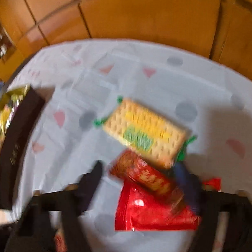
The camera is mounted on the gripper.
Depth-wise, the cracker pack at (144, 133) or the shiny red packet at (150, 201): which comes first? the shiny red packet
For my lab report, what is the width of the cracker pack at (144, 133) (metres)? about 0.050 m
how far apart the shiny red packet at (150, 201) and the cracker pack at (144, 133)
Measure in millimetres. about 70 mm
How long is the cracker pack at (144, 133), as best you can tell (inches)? about 3.8 in
